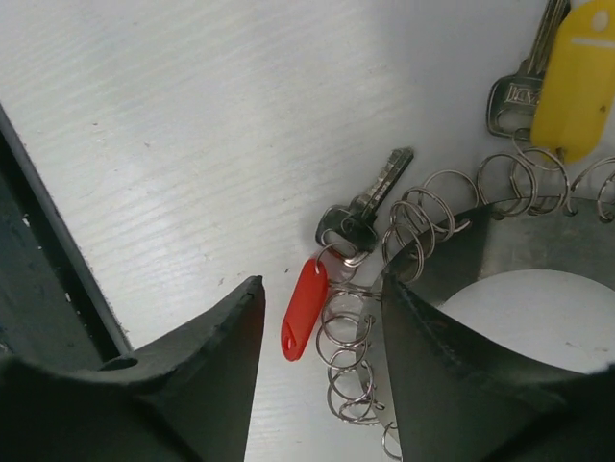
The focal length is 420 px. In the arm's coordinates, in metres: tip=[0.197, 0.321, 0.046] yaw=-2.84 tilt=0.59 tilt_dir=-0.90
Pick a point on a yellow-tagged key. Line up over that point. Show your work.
Yellow-tagged key: at (596, 34)
Spot straight below the gripper: (338, 258)
Gap right in the image ≈ 0.081 m
Gap up in the image ≈ 0.081 m
Image right, in the arm's axes = (cos(yaw), sin(yaw)) = (cos(-2.84), sin(-2.84)) = (-0.955, -0.297)
Image up, in the arm's axes = (-sin(yaw), cos(yaw)) = (0.297, -0.955)
Move = gap right · image right + gap up · image up = 0.081 · (-0.955, -0.297) + 0.081 · (0.297, -0.955) = (-0.053, -0.101) m
New position = tip + move = (0.197, 0.321) + (-0.053, -0.101) = (0.144, 0.220) m
Distance to move = √((-0.053)² + (-0.101)²) = 0.114 m
Lined up to begin with (within 0.02 m)? 0.114 ≥ 0.02, so no
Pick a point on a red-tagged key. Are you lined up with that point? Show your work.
Red-tagged key: at (309, 294)
Spot straight below the gripper: (338, 258)
Gap right in the image ≈ -0.011 m
Gap up in the image ≈ -0.015 m
Image right, in the arm's axes = (cos(yaw), sin(yaw)) = (cos(-2.84), sin(-2.84)) = (-0.955, -0.297)
Image up, in the arm's axes = (-sin(yaw), cos(yaw)) = (0.297, -0.955)
Move = gap right · image right + gap up · image up = -0.011 · (-0.955, -0.297) + (-0.015) · (0.297, -0.955) = (0.006, 0.018) m
New position = tip + move = (0.197, 0.321) + (0.006, 0.018) = (0.203, 0.339) m
Distance to move = √(0.006² + 0.018²) = 0.019 m
Lined up (within 0.02 m)? 0.019 < 0.02, so yes
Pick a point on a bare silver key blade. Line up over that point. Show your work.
Bare silver key blade: at (516, 89)
Spot straight below the gripper: (338, 258)
Gap right in the image ≈ 0.060 m
Gap up in the image ≈ 0.066 m
Image right, in the arm's axes = (cos(yaw), sin(yaw)) = (cos(-2.84), sin(-2.84)) = (-0.955, -0.297)
Image up, in the arm's axes = (-sin(yaw), cos(yaw)) = (0.297, -0.955)
Move = gap right · image right + gap up · image up = 0.060 · (-0.955, -0.297) + 0.066 · (0.297, -0.955) = (-0.038, -0.081) m
New position = tip + move = (0.197, 0.321) + (-0.038, -0.081) = (0.159, 0.240) m
Distance to move = √((-0.038)² + (-0.081)²) = 0.089 m
Lined up to begin with (within 0.02 m)? 0.089 ≥ 0.02, so no
